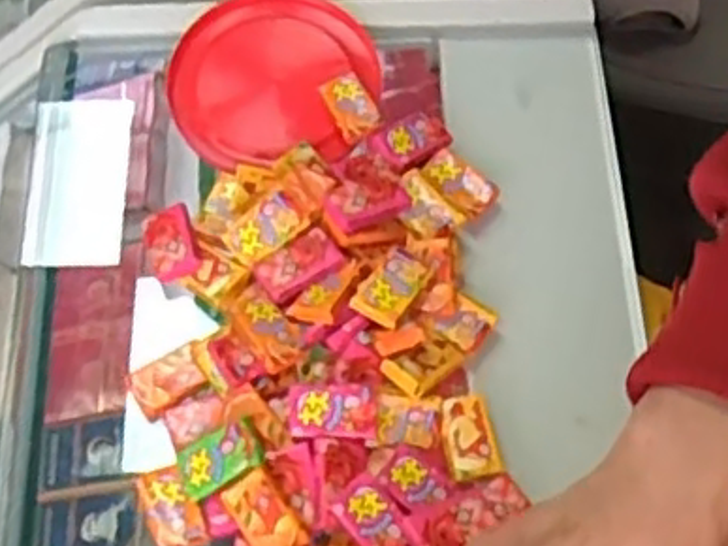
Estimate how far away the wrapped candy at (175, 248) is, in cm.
47.6
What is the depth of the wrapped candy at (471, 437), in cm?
44.8
